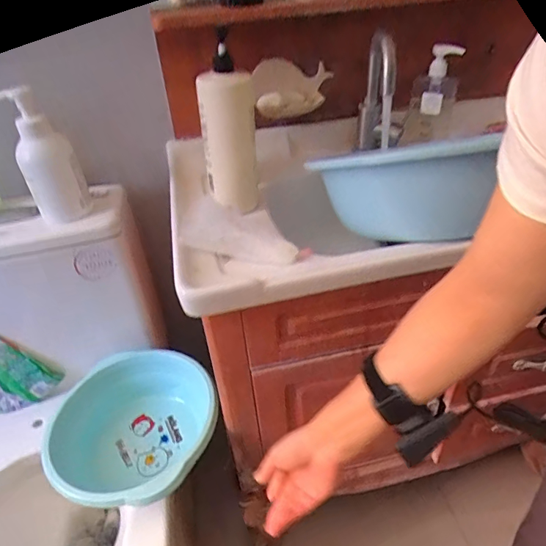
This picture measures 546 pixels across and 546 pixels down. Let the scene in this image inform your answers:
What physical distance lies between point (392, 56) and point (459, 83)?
0.292 m

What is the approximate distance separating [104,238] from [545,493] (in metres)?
0.776

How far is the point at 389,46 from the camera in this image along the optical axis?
676 millimetres

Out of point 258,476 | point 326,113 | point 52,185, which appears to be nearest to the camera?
point 258,476

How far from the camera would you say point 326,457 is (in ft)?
1.541

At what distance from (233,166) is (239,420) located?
0.421 meters

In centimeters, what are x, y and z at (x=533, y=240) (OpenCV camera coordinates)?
(20.8, -2.6, 34.4)

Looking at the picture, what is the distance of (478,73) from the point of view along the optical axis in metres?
0.912

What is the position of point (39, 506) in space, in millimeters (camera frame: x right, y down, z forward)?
(-436, 436, 804)

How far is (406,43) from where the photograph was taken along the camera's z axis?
2.648 feet

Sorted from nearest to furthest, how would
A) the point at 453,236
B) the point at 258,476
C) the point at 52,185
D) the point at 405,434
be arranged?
the point at 405,434, the point at 258,476, the point at 453,236, the point at 52,185

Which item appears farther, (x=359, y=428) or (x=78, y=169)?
(x=78, y=169)

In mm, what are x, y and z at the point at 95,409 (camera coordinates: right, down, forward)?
(-343, 262, 829)

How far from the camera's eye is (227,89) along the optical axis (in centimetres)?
59.7

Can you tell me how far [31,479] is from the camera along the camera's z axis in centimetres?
80.5

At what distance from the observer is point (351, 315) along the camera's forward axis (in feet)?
2.024

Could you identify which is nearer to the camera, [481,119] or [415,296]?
[415,296]

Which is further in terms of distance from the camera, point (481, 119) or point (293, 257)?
point (481, 119)

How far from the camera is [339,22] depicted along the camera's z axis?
0.795 meters

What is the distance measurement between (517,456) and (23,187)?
128.6cm

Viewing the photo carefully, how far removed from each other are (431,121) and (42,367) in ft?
3.045

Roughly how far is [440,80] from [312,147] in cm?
27.6

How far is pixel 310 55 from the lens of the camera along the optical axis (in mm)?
878
